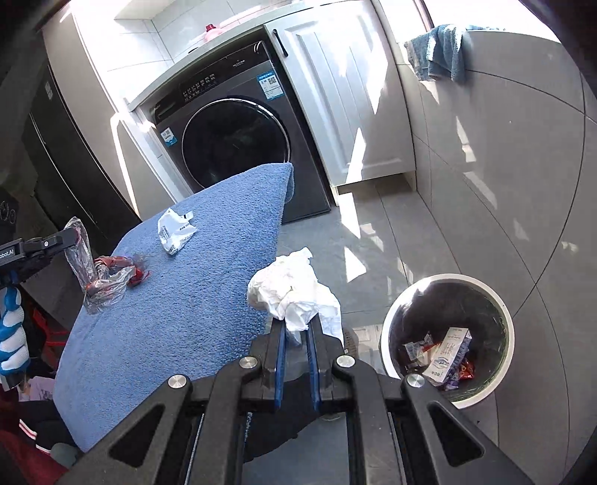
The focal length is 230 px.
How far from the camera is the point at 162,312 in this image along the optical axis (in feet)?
0.875

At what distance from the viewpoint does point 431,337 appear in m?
0.440

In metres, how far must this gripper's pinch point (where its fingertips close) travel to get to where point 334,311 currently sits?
0.025

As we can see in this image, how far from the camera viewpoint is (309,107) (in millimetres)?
736

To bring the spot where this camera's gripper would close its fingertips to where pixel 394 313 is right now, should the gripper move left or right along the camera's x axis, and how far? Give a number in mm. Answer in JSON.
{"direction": "right", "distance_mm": 171}

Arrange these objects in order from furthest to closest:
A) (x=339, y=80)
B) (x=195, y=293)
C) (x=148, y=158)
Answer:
(x=148, y=158) > (x=339, y=80) > (x=195, y=293)

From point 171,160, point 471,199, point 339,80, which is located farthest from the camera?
point 171,160

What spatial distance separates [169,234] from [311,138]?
72.6 cm

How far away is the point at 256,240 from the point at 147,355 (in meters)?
0.206

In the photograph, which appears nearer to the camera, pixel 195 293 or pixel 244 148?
pixel 195 293

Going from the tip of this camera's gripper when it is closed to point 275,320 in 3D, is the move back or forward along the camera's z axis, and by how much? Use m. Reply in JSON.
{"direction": "back", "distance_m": 0.024}

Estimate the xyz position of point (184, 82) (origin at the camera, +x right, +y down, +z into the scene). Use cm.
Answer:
(-44.2, -71.0, 63.3)

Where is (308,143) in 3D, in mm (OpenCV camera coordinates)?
(55, -478, 854)

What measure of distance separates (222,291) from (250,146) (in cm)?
76.6

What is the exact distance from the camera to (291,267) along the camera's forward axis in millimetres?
120

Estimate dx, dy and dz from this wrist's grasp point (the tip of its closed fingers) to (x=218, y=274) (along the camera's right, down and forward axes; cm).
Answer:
(-9.4, -1.9, 14.1)

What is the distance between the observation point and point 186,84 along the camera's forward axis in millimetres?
637

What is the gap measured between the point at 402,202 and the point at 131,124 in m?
1.312

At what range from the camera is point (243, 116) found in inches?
28.76

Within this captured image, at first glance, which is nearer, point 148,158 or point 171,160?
point 148,158

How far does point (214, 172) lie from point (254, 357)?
39.76 inches

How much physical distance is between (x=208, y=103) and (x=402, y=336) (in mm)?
987

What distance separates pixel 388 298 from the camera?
681mm

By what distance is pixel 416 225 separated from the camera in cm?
82.8

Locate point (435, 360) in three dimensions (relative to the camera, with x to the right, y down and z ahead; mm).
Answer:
(292, 209, 379)

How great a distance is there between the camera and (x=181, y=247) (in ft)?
1.179

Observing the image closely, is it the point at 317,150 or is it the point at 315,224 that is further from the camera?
the point at 315,224
